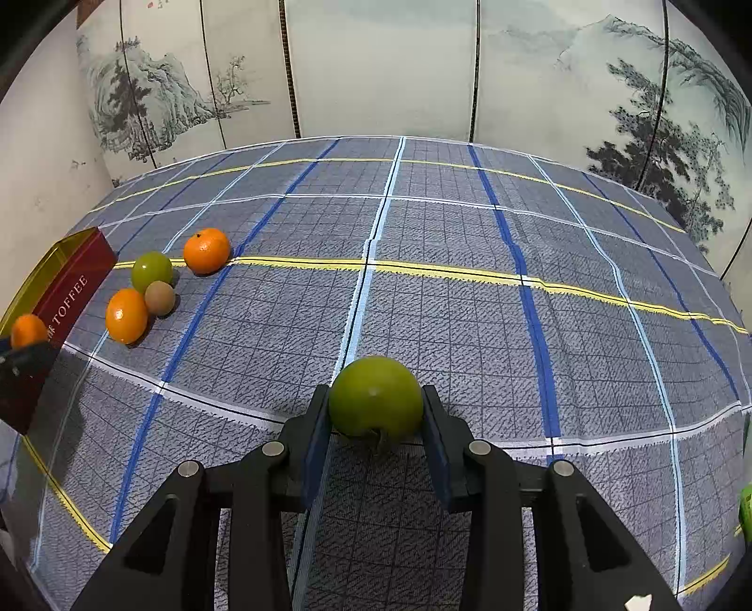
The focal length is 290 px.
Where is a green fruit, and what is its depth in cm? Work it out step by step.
Position in the image: (375, 396)
Edges: (362, 436), (397, 360)
Size in pixels = √((397 − 362)² + (436 − 360)²) = 84 px
True size ≈ 3.1 cm
Distance = focal length × true size / size in pixels = 290 × 3.1 / 84 = 10.7 cm
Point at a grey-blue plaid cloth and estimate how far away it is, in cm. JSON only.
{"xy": [470, 306], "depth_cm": 16.2}
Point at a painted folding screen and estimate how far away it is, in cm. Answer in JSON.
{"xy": [376, 71], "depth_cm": 53.6}
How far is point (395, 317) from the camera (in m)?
0.16
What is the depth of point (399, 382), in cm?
10.2
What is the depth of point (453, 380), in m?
0.13
